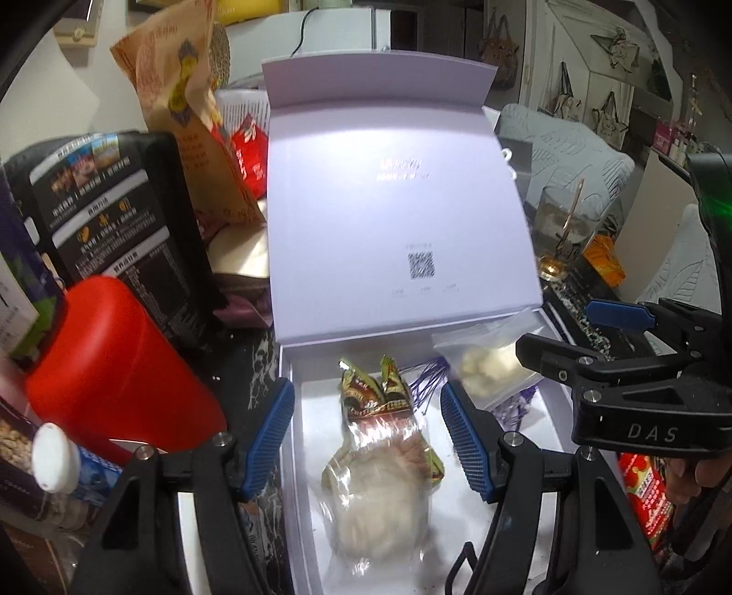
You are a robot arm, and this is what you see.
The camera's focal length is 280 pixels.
How far away from the viewer does the surface at (367, 403) sit? Give it in centimeters.
Answer:
17.5 cm
Where along the depth axis is the surface at (538, 182), counting from the camera? Give it in centimeters.
Answer:
54.8 cm
Distance between the surface at (533, 422) and the pouch at (492, 362) please
Give it in centimeters.
Answer:
8.9 cm
whats closer to the camera the surface at (415, 156) or the pouch at (492, 362)
Answer:
The pouch at (492, 362)
How far does the surface at (267, 333) lie from the point of view of this shot? Give it in centimeters.
Answer:
27.1 cm
Compared with the surface at (215, 140), is the surface at (533, 422) closer to the camera? True or false?
Answer:
False
Need depth of the surface at (163, 110) from the camera. Give it in centimeters.
Answer:
12.0 cm
Length of the straight line joining the surface at (267, 333) and the surface at (215, 140)? Give it in centimeters.
Answer:
18.7 cm
